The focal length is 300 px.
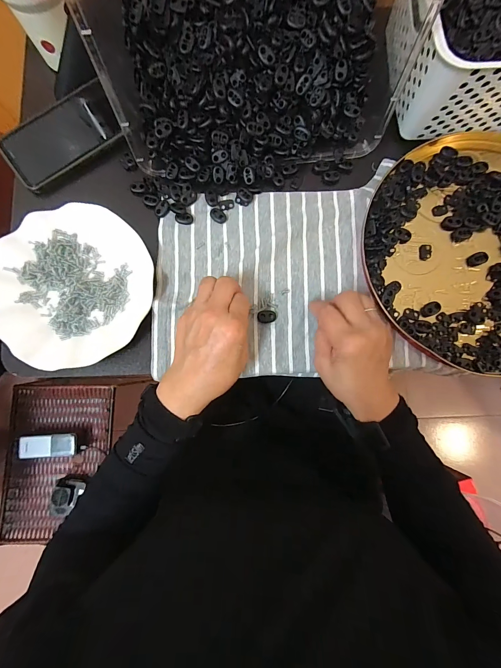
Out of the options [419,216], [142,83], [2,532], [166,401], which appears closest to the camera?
[166,401]

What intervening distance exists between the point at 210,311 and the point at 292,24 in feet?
1.062

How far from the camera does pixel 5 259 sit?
0.347 meters

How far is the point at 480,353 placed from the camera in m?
0.353

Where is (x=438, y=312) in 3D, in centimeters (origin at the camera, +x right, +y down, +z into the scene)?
(22.2, -2.6, 35.7)

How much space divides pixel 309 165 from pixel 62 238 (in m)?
0.319

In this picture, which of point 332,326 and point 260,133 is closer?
point 332,326

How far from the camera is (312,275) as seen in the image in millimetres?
369

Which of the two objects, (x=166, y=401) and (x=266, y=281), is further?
(x=266, y=281)

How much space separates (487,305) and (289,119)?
32.5cm

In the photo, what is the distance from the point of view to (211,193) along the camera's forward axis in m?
0.370

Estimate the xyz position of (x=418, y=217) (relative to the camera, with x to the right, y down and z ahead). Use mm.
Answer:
(207, -144, 373)

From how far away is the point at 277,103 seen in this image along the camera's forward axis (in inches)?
14.01

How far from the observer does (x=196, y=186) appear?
377mm

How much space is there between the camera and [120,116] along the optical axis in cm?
31.0

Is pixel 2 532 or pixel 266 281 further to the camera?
pixel 2 532

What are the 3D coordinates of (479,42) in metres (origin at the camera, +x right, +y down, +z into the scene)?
(0.270, -0.345, 0.358)

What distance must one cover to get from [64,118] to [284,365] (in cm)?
52.7

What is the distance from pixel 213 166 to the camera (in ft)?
1.224

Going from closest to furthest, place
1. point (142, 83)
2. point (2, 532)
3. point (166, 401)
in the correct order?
point (166, 401) → point (142, 83) → point (2, 532)

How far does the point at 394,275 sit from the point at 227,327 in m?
0.218

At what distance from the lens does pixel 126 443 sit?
0.311m
